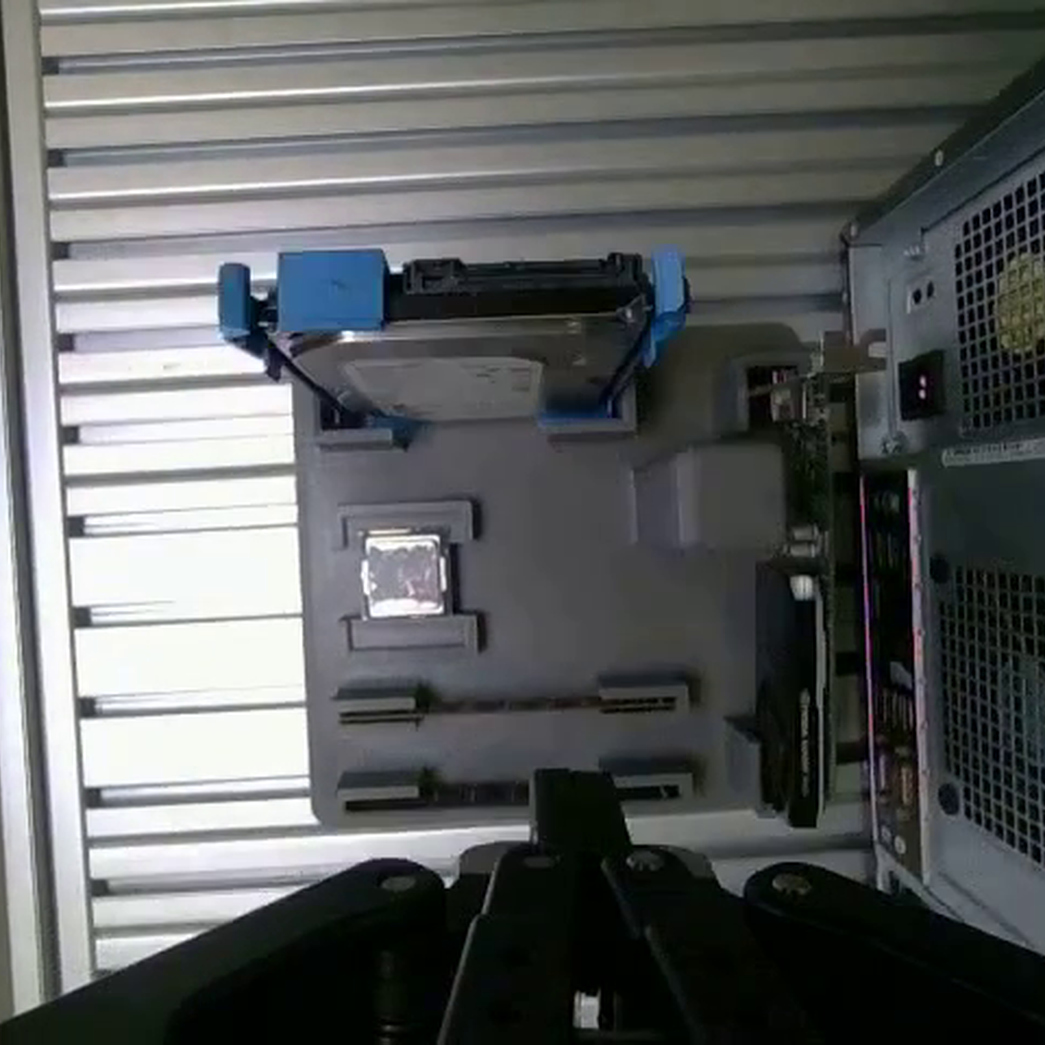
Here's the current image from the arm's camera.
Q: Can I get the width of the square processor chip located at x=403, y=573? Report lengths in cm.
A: About 3.5cm.
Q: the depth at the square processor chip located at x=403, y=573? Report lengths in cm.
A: Its depth is about 35.1cm.
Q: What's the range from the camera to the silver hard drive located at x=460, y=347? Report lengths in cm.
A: Around 23.1cm.
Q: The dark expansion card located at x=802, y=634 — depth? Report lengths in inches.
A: It's roughly 11.5in from the lens.
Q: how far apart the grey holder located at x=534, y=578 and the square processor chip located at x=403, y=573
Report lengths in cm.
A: Around 5.5cm.
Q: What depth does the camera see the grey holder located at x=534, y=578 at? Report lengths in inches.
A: The grey holder located at x=534, y=578 sits about 14.3in away.
